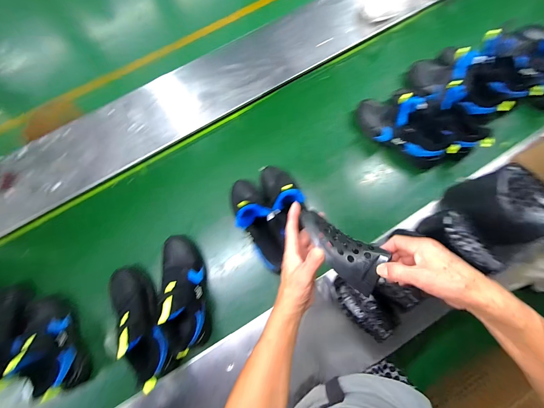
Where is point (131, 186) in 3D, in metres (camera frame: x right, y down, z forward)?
(-0.450, -0.056, 0.795)

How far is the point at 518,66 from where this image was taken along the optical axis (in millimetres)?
735

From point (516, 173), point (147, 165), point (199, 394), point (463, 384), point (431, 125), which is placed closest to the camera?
point (516, 173)

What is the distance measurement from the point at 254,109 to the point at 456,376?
4.539ft

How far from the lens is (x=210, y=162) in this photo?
29.76 inches

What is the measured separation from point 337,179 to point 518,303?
550 millimetres

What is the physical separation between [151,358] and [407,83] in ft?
3.516

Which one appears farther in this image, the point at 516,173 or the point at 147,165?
the point at 147,165

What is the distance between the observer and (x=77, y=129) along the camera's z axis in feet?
2.618

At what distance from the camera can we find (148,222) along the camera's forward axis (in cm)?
79.1

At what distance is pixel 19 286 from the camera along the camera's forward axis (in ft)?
2.255

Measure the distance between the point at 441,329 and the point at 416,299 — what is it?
933mm

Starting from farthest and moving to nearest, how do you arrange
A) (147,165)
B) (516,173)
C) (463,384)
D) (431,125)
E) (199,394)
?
(463,384)
(147,165)
(431,125)
(199,394)
(516,173)

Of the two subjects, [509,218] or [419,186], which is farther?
[419,186]

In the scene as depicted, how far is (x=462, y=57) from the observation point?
2.145ft

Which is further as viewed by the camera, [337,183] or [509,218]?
[337,183]

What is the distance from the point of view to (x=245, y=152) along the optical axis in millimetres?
767

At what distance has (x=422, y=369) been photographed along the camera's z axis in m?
1.138

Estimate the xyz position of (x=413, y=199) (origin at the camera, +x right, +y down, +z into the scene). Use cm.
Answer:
(42.5, -1.5, 72.9)

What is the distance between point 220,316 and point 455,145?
79.4 centimetres

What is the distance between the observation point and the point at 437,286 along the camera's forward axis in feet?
0.989

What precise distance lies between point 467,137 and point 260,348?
0.744m

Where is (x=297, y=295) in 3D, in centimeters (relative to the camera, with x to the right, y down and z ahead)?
(4.0, 14.0, 37.6)
